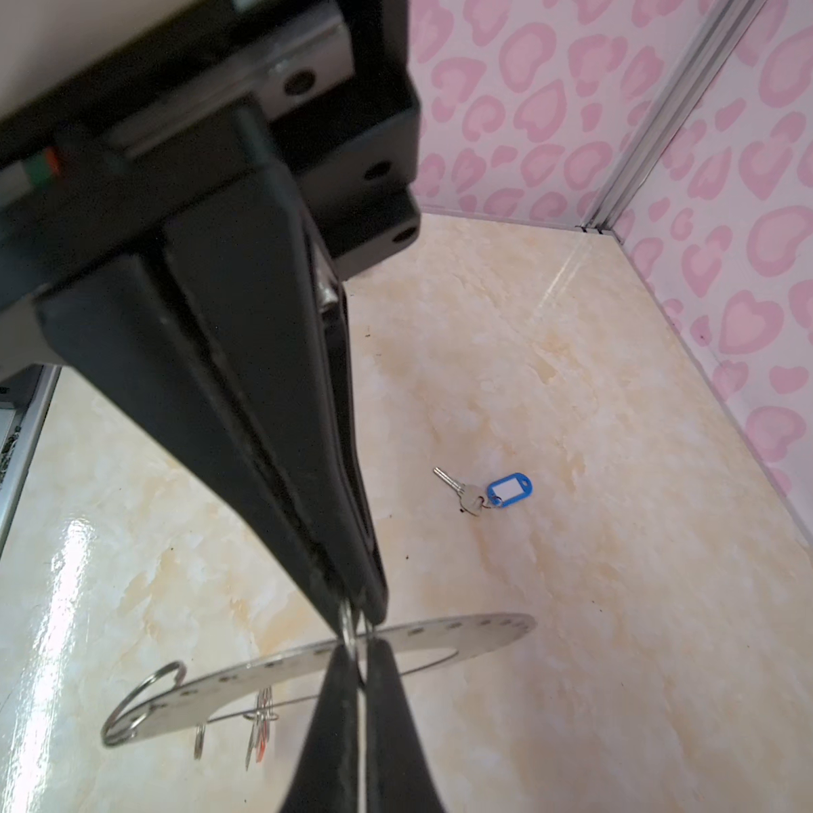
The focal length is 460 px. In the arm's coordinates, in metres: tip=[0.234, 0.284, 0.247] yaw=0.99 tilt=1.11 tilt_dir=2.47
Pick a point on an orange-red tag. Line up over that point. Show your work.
Orange-red tag: pixel (261, 753)
Going straight down, the gripper lands at: (285, 736)
Gap right in the image ≈ -0.014 m
Gap up in the image ≈ -0.008 m
Image right, in the arm's axes = (cos(yaw), sin(yaw)) = (cos(0.99), sin(0.99)) = (0.549, 0.836)
Image up, in the arm's axes = (-sin(yaw), cos(yaw)) = (-0.836, 0.549)
Move = gap right × image right + gap up × image up = -0.014 × (0.549, 0.836) + (-0.008) × (-0.836, 0.549) = (-0.001, -0.016) m
New position = tip + move = (0.234, 0.284) + (-0.001, -0.016) = (0.233, 0.268) m
Distance to move = √((-0.001)² + (-0.016)²) = 0.016 m
Lined up before the move (within 0.02 m)? 0.016 < 0.02, so yes
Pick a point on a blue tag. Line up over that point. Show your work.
Blue tag: pixel (509, 490)
Going straight down, the gripper lands at: (285, 736)
Gap right in the image ≈ 0.187 m
Gap up in the image ≈ 0.173 m
Image right, in the arm's axes = (cos(yaw), sin(yaw)) = (cos(0.99), sin(0.99)) = (0.549, 0.836)
Image up, in the arm's axes = (-sin(yaw), cos(yaw)) = (-0.836, 0.549)
Move = gap right × image right + gap up × image up = 0.187 × (0.549, 0.836) + 0.173 × (-0.836, 0.549) = (-0.042, 0.251) m
New position = tip + move = (0.234, 0.284) + (-0.042, 0.251) = (0.192, 0.535) m
Distance to move = √((-0.042)² + 0.251²) = 0.254 m
Lined up before the move (within 0.02 m)? 0.254 ≥ 0.02, so no
